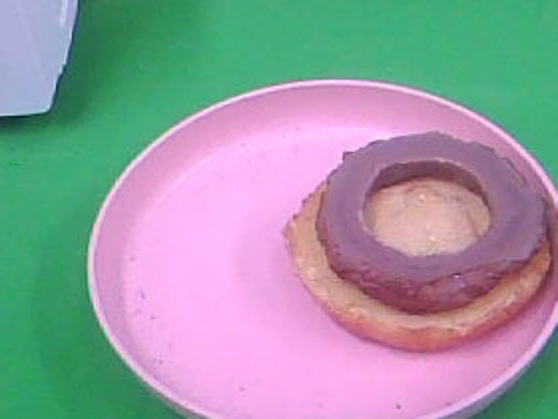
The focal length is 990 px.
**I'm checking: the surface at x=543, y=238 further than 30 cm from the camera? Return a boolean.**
True

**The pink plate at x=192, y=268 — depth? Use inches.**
I'd say 18.4 in.

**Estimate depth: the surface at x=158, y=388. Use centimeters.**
Around 39.7 cm.

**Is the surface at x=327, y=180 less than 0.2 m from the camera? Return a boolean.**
False

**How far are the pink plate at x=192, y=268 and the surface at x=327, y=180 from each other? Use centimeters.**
About 7.6 cm.

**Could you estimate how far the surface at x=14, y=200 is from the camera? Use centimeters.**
Somewhere near 51.5 cm.

